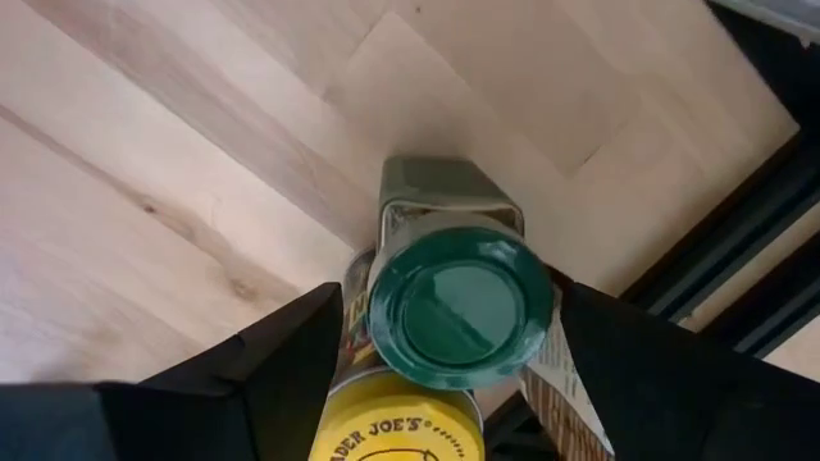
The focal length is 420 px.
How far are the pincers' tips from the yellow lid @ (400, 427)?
3.5 cm
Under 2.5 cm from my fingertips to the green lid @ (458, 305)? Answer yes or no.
Yes
